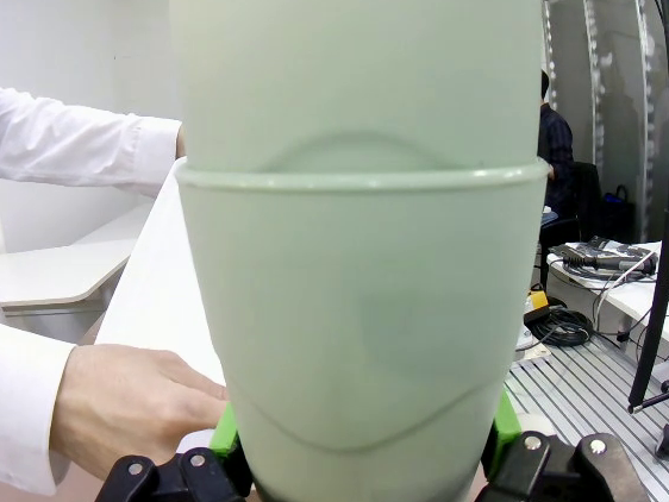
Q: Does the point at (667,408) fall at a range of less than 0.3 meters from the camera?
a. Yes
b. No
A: b. No
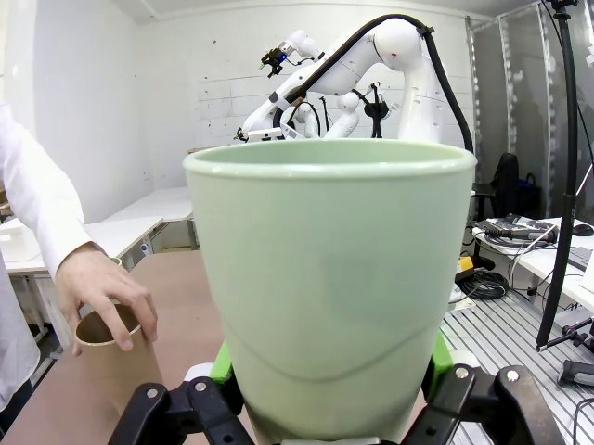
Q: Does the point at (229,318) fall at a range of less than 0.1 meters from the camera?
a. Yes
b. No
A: a. Yes
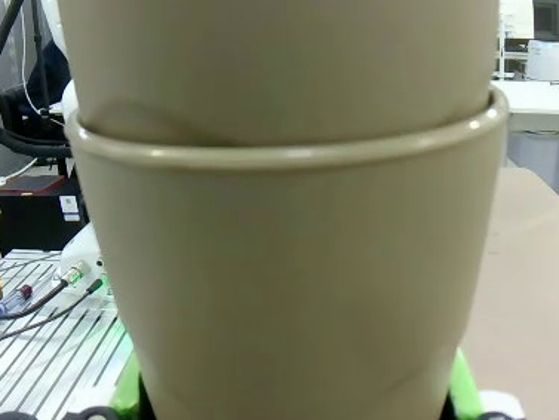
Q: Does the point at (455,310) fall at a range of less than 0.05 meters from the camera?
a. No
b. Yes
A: a. No
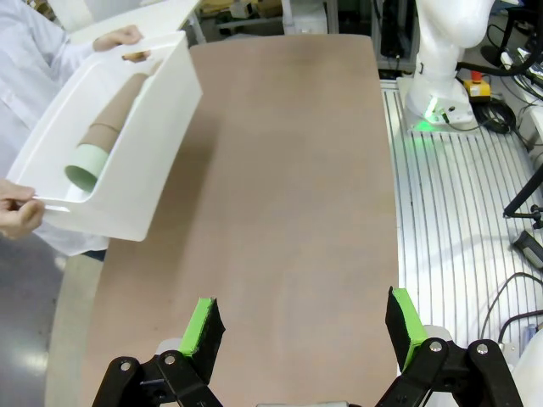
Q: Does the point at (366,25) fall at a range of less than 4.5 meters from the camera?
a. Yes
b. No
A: a. Yes
